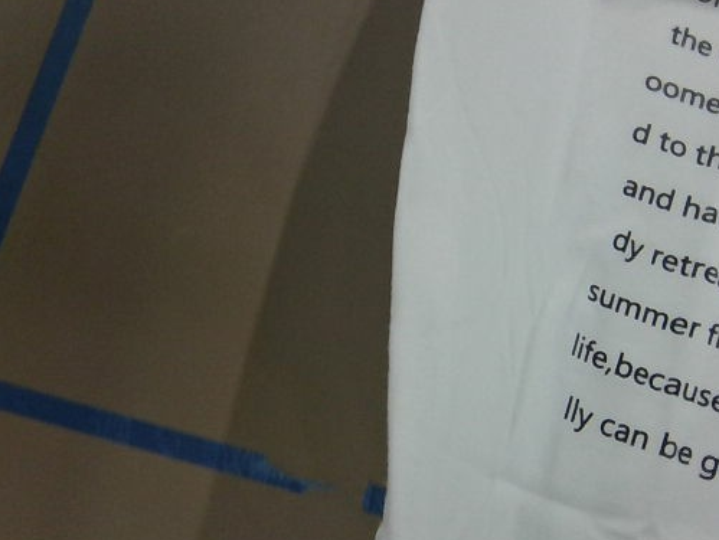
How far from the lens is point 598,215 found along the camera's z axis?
0.849ft

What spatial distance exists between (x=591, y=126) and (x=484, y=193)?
5.6 centimetres

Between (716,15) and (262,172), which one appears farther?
(716,15)

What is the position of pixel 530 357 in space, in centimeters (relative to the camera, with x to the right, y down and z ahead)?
(6.2, 3.2, 24.2)

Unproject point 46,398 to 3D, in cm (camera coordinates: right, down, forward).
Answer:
(-11.3, 4.6, 23.9)

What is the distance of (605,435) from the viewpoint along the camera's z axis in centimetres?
24.1

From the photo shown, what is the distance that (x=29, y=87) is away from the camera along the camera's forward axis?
0.835 ft

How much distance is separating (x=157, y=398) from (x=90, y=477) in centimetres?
3.6

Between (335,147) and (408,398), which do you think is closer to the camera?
(408,398)

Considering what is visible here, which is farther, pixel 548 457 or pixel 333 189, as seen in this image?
pixel 333 189

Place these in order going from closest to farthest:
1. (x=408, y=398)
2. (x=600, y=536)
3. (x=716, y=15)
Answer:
(x=408, y=398)
(x=600, y=536)
(x=716, y=15)

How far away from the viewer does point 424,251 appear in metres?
0.224

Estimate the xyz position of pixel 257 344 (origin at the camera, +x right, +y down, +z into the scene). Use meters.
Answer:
(-0.038, 0.028, 0.247)

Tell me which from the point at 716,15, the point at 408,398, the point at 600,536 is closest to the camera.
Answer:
the point at 408,398

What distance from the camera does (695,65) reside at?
10.85 inches

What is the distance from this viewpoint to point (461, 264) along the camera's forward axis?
233 millimetres

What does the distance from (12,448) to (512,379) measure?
0.180m

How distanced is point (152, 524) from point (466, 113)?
19.0 cm

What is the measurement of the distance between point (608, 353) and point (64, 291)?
20.2 cm

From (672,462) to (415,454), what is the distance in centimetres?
10.5

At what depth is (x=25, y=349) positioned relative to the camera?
24.1 cm

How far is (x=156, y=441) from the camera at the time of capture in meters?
0.240

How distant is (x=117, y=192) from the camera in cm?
25.1
